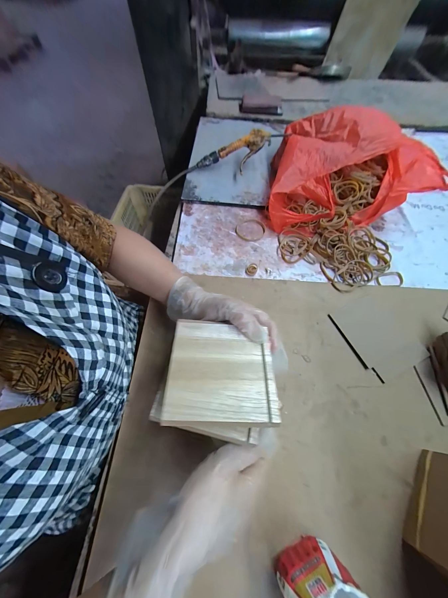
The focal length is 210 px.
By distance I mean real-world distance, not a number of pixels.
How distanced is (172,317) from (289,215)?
12.99 inches

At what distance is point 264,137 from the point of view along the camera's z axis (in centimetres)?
50.3

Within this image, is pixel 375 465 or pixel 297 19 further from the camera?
pixel 297 19

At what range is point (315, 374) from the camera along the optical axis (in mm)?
335

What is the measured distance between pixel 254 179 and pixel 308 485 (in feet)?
2.018

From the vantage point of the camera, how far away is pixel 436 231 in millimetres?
500

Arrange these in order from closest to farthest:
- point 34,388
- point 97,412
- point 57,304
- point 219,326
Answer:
point 34,388
point 57,304
point 97,412
point 219,326

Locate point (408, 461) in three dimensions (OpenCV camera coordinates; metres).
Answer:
(0.252, 0.223, 0.283)

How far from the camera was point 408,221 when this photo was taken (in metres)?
0.511

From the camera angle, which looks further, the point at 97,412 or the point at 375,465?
the point at 375,465

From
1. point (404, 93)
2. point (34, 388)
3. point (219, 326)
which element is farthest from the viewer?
point (404, 93)

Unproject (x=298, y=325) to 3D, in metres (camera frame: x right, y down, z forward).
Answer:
(0.134, 0.047, 0.370)

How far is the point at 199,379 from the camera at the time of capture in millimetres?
208

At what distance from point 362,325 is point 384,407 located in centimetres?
13.0

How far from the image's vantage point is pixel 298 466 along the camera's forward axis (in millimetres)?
274

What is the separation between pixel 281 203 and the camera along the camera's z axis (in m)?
0.493

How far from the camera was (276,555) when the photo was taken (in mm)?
235

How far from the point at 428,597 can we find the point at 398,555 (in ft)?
0.148

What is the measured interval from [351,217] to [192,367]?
0.476 m

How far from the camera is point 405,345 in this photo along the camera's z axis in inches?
14.16

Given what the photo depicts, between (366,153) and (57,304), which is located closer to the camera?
(57,304)

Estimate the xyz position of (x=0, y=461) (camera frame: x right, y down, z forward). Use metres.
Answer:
(-0.134, 0.098, 0.124)

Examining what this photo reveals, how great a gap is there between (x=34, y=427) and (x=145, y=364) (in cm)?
20.0
